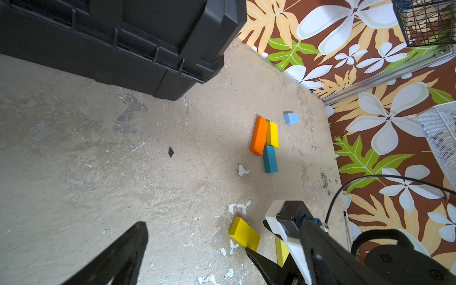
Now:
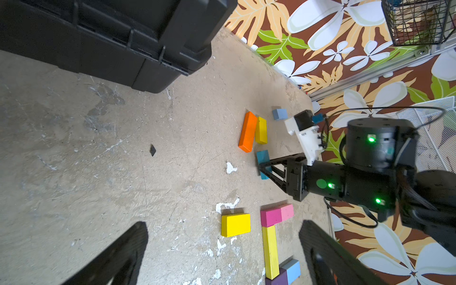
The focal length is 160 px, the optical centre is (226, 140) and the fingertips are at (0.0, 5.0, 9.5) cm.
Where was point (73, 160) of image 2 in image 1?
[105, 160]
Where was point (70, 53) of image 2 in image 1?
[106, 68]
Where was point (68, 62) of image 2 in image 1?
[103, 76]
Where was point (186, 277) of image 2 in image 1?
[200, 272]
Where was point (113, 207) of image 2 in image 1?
[137, 202]
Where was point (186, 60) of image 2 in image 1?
[202, 70]
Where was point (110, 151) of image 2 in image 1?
[135, 152]
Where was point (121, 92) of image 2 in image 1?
[144, 100]
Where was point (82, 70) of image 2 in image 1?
[113, 82]
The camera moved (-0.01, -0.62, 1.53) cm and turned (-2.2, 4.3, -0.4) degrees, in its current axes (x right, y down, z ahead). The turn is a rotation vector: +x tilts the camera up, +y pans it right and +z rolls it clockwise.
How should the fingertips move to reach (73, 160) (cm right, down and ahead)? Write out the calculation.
Same point in image 1: (105, 160)
Lens distortion: small
Corrected for the turn = (105, 160) rotated by (2.2, -4.3, 0.4) degrees = (85, 154)
Parallax in x = 85 - 73 = 12 px
Pixels from centre = 85 - 226 = -141 px
Depth = (focal length * move right - pixels from centre * move ahead) / parallax = (160 * (-0.01) - (-141) * 1.53) / 12 = (-1.6 - (-215.73)) / 12 = 214.13 / 12 = 17.8 cm
Right of the camera = (x - centre x) * depth / focal length = (73 - 226) * 17.8 / 160 = -17.0 cm
Down from the camera = (y - centre y) * depth / focal length = (160 - 140) * 17.8 / 160 = 2.2 cm
Offset = (right, down, depth) - fingertips = (-17.0, 2.2, 17.8) - (0.0, 5.0, 9.5) = (-17.0, -2.8, 8.3) cm
If I closed now, would that point be between the fingertips? no
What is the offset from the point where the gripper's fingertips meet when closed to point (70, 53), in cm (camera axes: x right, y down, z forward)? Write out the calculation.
Same point in image 1: (106, 68)
Lens distortion: small
Corrected for the turn = (106, 68) rotated by (2.2, -4.3, 0.4) degrees = (84, 55)
Parallax in x = 84 - 70 = 14 px
Pixels from centre = 84 - 226 = -142 px
Depth = (focal length * move right - pixels from centre * move ahead) / parallax = (160 * (-0.01) - (-142) * 1.53) / 14 = (-1.6 - (-217.26)) / 14 = 215.66 / 14 = 15.4 cm
Right of the camera ≈ -15.0 cm
Down from the camera ≈ -7.9 cm
Offset = (right, down, depth) - fingertips = (-15.0, -7.9, 15.4) - (0.0, 5.0, 9.5) = (-15.0, -12.9, 5.9) cm
If I closed now, would that point be between the fingertips? no
